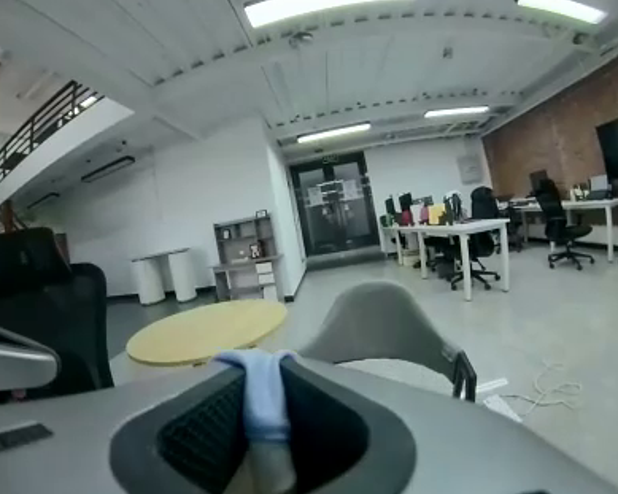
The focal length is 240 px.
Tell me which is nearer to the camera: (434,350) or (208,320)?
(434,350)

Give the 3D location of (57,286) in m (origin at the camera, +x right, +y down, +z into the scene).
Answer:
(-0.703, 0.119, 0.455)

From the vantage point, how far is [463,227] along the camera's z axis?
231.9 cm

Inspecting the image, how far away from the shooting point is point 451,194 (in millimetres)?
3497

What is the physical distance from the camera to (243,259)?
3.28 metres

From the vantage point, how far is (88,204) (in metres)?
3.43

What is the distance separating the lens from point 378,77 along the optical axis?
2.85 metres

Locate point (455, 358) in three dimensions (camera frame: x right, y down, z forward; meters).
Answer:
(0.382, 0.283, 0.551)

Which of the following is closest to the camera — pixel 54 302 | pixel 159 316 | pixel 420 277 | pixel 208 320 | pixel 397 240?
pixel 54 302

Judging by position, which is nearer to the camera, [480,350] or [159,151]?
[480,350]

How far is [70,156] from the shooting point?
88.10 inches

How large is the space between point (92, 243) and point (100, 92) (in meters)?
3.31

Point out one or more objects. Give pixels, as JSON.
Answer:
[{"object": "blue cloth", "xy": [258, 397]}]

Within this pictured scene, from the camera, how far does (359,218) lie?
5.11 m

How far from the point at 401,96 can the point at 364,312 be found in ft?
13.20

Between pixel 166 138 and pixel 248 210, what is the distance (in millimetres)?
1877

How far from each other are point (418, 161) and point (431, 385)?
475.2cm

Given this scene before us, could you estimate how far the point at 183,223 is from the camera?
3.38m
